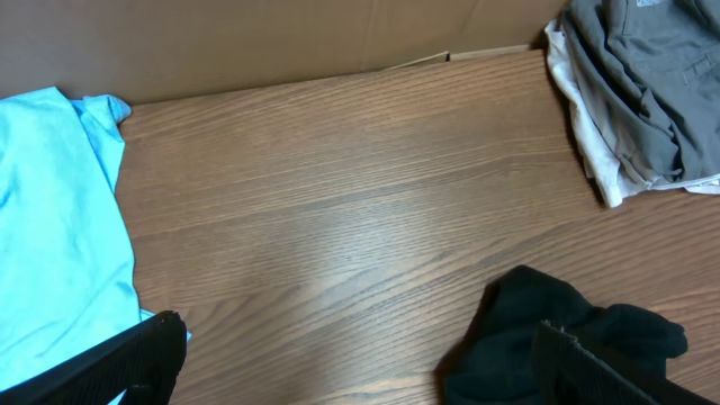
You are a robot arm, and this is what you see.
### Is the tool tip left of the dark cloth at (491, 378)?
Yes

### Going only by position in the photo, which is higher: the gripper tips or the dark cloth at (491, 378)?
The gripper tips

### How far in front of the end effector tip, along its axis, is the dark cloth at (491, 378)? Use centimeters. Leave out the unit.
20.3

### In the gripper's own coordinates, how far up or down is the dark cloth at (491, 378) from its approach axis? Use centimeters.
down by 27.6

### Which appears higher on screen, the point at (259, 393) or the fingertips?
The fingertips

